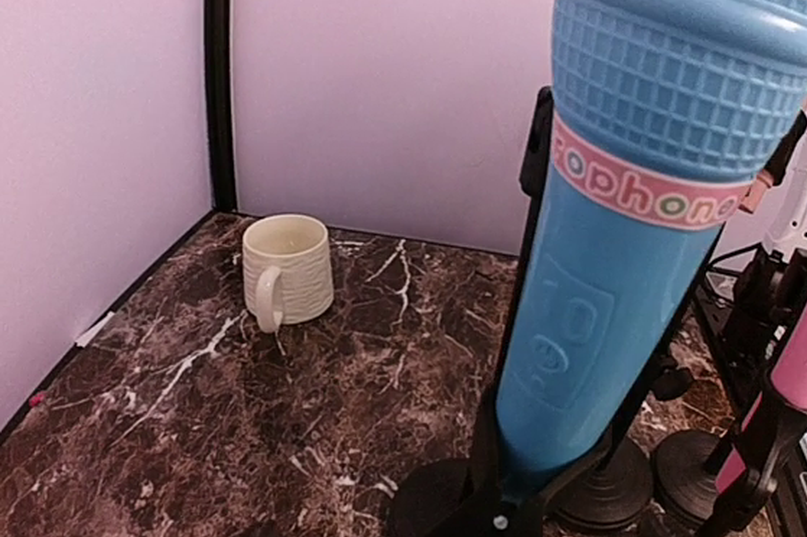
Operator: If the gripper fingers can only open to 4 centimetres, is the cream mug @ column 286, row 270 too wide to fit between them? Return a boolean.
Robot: true
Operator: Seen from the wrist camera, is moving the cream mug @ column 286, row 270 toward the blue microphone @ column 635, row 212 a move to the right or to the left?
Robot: right
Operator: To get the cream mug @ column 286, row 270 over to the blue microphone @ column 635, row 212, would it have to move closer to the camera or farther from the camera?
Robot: closer
